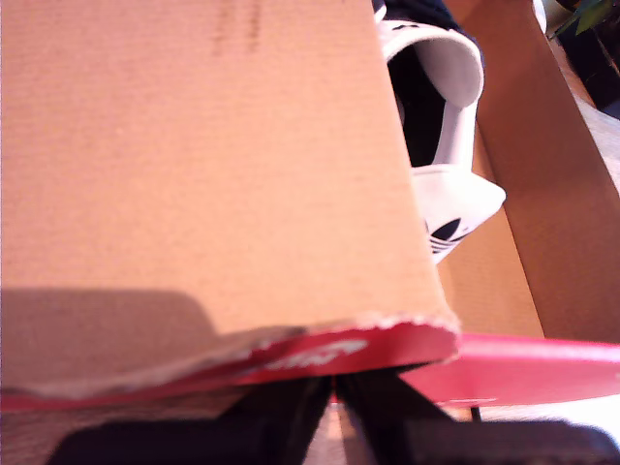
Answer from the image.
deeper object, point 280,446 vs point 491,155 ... point 491,155
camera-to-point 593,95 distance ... 0.602 meters
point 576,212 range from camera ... 0.295 meters
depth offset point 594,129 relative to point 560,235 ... 0.257 meters
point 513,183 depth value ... 0.341 meters
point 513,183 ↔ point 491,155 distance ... 0.036 meters
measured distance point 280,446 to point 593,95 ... 0.695 meters
